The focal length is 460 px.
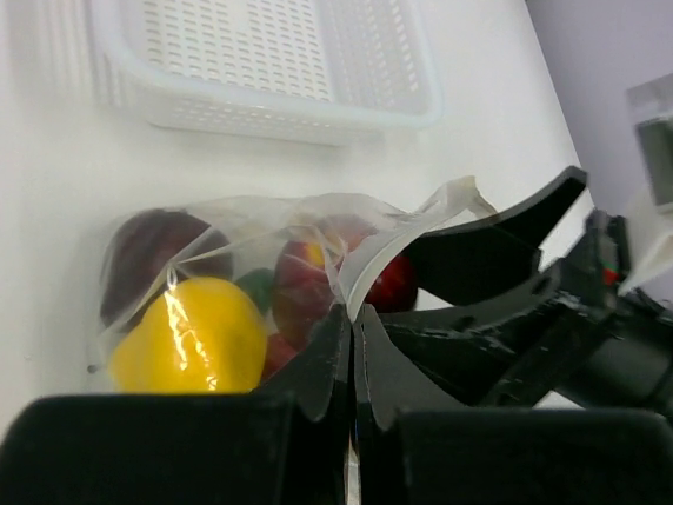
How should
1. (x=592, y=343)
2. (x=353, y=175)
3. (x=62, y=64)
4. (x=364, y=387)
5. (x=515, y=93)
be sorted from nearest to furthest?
(x=364, y=387), (x=592, y=343), (x=62, y=64), (x=353, y=175), (x=515, y=93)

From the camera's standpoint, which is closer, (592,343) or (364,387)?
(364,387)

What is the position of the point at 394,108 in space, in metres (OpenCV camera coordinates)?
(0.053, -0.131, 0.418)

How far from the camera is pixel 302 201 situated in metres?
0.411

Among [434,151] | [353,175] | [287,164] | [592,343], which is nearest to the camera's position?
[592,343]

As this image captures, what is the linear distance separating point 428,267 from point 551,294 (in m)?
0.119

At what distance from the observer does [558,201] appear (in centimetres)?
22.3

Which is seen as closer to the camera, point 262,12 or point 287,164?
point 287,164

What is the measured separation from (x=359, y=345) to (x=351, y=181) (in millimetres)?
356

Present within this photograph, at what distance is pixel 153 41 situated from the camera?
383mm

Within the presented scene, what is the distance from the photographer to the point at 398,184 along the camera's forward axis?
18.95 inches

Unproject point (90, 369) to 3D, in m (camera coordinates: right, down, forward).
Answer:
(-0.157, 0.074, 0.294)

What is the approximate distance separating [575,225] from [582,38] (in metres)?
0.322

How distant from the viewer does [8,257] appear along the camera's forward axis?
0.956ft

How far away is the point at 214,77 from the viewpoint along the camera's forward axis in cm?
40.3

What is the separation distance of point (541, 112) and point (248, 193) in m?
0.505

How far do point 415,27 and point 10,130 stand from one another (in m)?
0.329

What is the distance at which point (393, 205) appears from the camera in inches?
18.41

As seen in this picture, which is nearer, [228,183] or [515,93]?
[228,183]

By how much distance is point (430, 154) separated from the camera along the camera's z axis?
1.711 feet

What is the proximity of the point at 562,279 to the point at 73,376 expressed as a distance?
285 millimetres

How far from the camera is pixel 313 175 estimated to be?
429 millimetres

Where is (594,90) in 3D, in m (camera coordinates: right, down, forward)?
(0.403, -0.253, 0.702)
